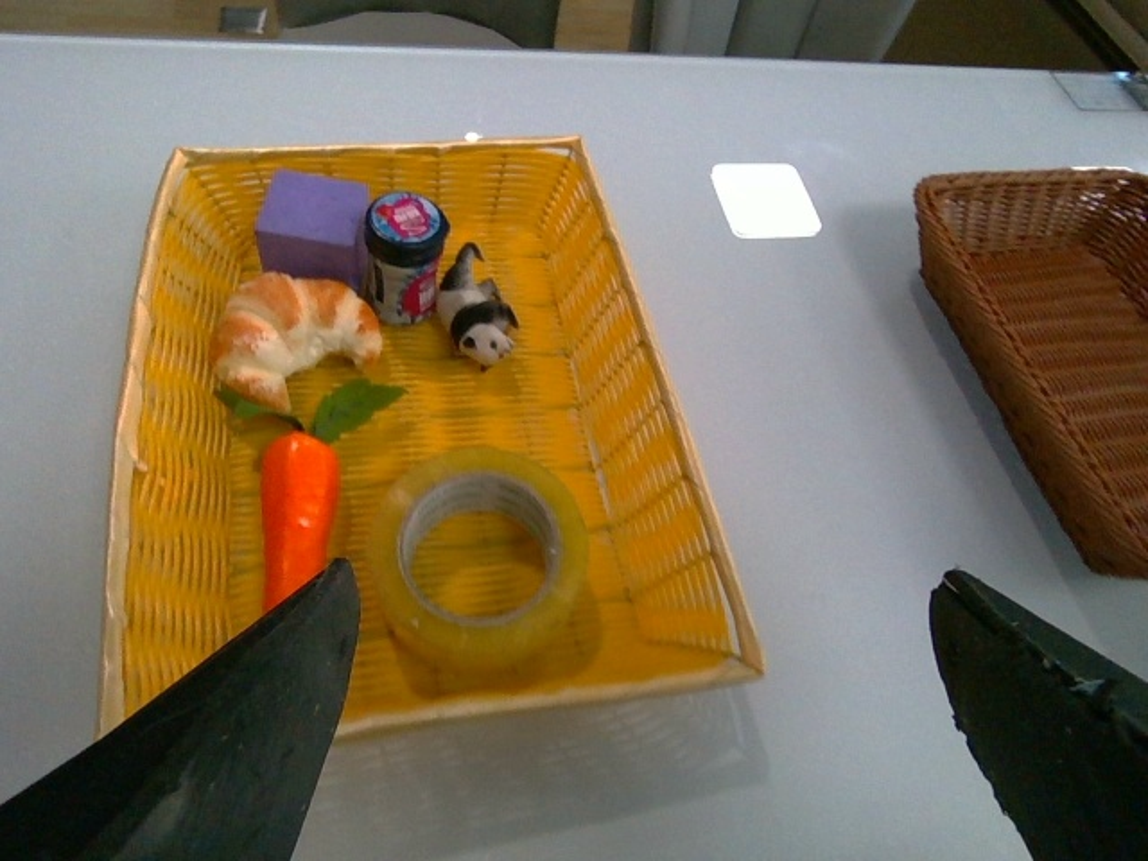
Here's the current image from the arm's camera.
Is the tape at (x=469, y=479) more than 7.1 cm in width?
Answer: Yep.
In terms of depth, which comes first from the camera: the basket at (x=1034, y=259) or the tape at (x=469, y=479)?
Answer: The tape.
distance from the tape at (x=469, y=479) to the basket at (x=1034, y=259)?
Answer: Around 540 mm.
